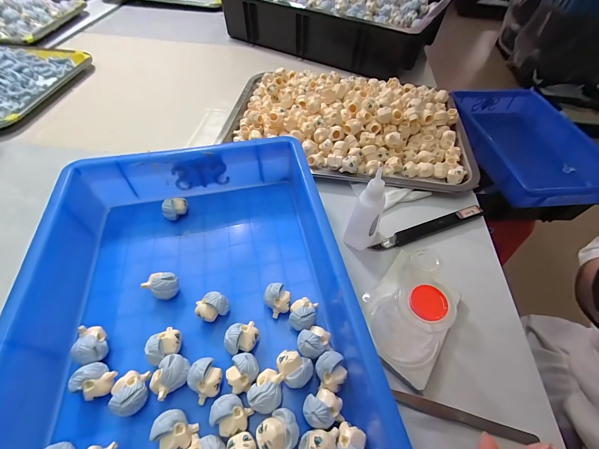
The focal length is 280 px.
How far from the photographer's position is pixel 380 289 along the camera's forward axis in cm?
26.4

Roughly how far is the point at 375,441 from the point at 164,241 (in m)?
0.257

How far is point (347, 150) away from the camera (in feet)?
1.189

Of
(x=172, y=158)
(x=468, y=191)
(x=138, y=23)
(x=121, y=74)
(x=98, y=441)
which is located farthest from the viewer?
(x=138, y=23)

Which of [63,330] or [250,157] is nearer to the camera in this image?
[63,330]

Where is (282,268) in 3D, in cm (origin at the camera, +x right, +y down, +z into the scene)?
(-1.7, 4.5, 28.5)

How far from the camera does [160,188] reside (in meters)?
0.326

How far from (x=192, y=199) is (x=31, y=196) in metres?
0.197

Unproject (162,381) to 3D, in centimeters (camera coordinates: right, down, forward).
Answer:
(-10.0, 11.5, 20.2)

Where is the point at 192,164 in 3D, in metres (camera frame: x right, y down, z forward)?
(-0.121, -0.067, 0.311)

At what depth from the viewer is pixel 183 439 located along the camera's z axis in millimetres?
185

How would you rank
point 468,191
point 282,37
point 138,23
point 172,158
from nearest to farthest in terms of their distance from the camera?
point 172,158 → point 468,191 → point 282,37 → point 138,23

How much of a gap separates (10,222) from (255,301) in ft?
0.992

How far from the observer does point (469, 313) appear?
10.33 inches

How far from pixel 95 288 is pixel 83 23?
79.1 cm

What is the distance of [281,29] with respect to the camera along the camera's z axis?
22.46 inches

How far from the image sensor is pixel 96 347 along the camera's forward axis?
0.709ft

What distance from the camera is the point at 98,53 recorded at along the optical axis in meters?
0.626

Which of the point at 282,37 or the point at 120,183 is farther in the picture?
the point at 282,37

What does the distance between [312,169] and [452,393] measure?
0.266 meters

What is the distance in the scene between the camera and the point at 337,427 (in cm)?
19.3

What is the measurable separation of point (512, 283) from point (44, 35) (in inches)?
47.35

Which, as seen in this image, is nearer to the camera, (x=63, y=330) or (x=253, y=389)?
(x=253, y=389)
